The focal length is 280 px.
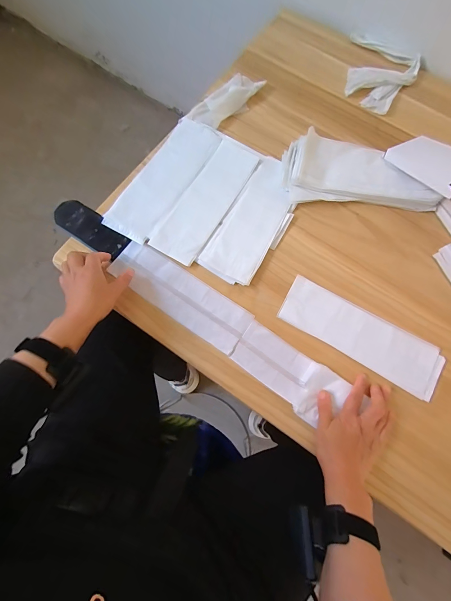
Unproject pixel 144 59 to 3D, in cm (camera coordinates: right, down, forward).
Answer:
(-40.5, -120.1, 138.3)

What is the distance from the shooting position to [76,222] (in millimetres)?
499

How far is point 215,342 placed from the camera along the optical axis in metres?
0.44

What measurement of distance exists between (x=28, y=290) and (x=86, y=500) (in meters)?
0.96

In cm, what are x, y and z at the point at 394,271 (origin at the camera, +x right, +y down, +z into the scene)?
(30.1, -5.1, 49.4)

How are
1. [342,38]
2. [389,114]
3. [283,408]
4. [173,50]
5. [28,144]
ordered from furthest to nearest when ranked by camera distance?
[173,50]
[28,144]
[342,38]
[389,114]
[283,408]

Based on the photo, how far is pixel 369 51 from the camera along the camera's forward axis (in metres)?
0.62

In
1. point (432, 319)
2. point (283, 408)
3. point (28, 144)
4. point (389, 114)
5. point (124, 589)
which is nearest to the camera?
point (124, 589)

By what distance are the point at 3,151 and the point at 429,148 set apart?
4.976ft

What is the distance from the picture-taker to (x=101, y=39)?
3.985 ft

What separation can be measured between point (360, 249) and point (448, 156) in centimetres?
19.3

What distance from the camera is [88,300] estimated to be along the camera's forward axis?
37.6cm

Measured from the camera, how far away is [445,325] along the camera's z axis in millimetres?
469

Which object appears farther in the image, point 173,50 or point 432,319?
point 173,50

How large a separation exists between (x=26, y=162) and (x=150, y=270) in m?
1.11

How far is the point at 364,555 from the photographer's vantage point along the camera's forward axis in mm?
282

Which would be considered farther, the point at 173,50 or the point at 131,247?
the point at 173,50

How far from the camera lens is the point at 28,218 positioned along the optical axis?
1121mm

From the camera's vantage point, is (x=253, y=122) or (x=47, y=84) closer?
(x=253, y=122)

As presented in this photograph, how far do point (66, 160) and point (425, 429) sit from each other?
1.43 metres

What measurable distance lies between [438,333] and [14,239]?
4.697 ft

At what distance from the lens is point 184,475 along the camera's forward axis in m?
0.36

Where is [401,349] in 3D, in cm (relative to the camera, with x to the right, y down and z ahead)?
(28.3, 8.0, 44.6)
